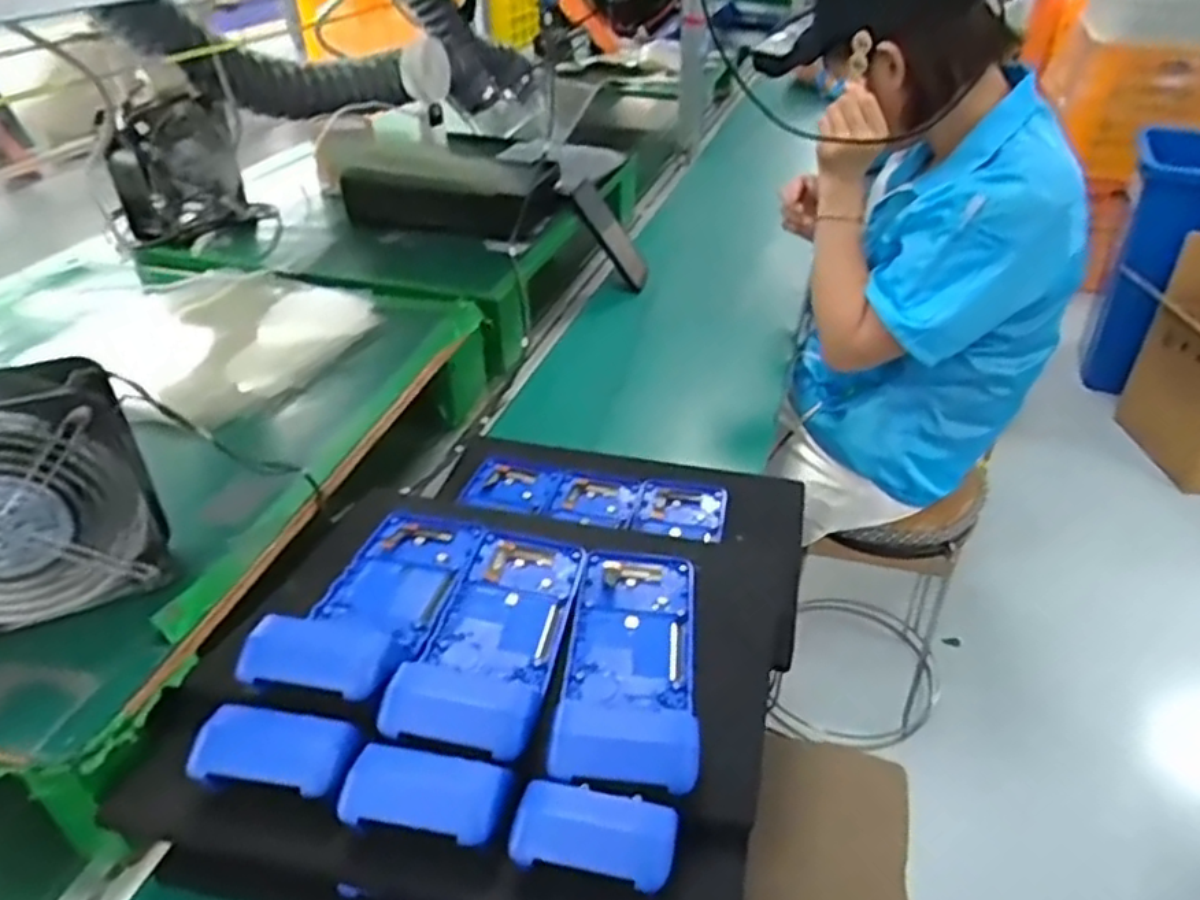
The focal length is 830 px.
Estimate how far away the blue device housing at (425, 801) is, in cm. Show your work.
Opposite edges: (345, 780), (503, 809)
True span: about 8.3 cm
Span in pixels = sqrt((503 - 345)^2 + (809 - 780)^2) = 161 px
Depth = focal length * true span / span in pixels = 830 * 8.3 / 161 = 42.8 cm
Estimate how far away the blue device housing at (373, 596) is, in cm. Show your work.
Opposite edges: (236, 679), (483, 532)
True span: about 19.3 cm
Span in pixels = sqrt((483 - 236)^2 + (679 - 532)^2) = 287 px
Depth = focal length * true span / span in pixels = 830 * 19.3 / 287 = 55.8 cm
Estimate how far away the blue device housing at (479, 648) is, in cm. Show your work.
Opposite edges: (512, 538), (448, 746)
True span: about 14.3 cm
Span in pixels = sqrt((512 - 448)^2 + (746 - 538)^2) = 218 px
Depth = focal length * true span / span in pixels = 830 * 14.3 / 218 = 54.4 cm
